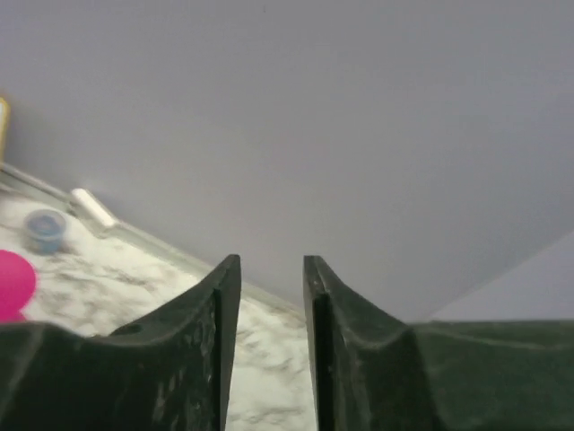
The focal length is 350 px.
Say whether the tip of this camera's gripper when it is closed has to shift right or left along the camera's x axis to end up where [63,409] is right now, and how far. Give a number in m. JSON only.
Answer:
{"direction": "left", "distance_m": 0.017}

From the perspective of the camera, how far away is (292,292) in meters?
0.814

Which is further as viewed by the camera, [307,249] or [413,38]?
[307,249]

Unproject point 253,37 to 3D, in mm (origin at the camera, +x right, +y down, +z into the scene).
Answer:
(-48, -245, 479)

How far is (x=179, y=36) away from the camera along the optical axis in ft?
1.600

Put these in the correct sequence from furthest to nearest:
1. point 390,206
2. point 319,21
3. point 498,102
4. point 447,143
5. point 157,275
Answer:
point 157,275 > point 390,206 > point 447,143 > point 498,102 > point 319,21

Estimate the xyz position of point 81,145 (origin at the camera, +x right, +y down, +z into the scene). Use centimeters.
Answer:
(-36.9, -12.8, 62.1)

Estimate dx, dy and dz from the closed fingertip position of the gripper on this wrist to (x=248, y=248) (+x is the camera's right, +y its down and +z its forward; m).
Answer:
(-0.076, 0.046, 0.589)

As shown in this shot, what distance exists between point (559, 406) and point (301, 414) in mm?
742

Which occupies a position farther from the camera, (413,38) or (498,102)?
(498,102)

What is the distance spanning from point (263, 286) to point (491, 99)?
1.875 feet

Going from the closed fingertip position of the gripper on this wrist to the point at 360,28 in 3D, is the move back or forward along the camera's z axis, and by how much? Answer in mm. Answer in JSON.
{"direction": "forward", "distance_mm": 305}

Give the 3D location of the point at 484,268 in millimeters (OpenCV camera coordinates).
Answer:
(395, 104, 706)

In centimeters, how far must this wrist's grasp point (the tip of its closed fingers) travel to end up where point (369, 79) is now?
42.4

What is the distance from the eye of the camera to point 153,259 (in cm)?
71.1

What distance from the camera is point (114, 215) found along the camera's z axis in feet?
2.350

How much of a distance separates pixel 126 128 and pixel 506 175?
63.2 cm

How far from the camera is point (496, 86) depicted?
1.582 ft

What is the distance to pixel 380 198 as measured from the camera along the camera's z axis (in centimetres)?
62.6

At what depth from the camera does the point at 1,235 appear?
1.891ft

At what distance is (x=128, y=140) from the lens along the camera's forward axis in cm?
60.5

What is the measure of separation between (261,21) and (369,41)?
145 millimetres

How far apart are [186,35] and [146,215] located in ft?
1.201

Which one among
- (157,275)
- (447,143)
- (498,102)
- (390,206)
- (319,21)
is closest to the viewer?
(319,21)

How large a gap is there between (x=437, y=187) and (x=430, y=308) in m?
0.336

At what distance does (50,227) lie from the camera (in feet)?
1.914

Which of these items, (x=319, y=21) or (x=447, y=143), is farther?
(x=447, y=143)
